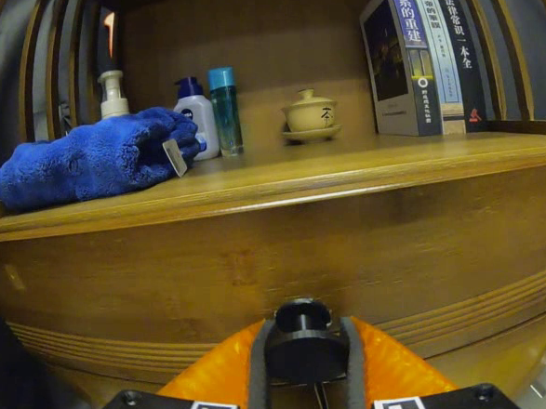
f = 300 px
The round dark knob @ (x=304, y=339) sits 120 millimeters from the camera.
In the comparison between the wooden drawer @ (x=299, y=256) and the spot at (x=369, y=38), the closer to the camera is the wooden drawer @ (x=299, y=256).
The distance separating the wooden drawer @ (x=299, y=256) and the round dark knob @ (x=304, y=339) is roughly 52 millimeters.
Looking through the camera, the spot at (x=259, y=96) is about 477 millimeters away.
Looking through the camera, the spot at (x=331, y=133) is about 413 millimeters away.
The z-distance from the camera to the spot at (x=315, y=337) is 119 millimeters.
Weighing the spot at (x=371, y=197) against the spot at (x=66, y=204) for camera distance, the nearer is the spot at (x=371, y=197).
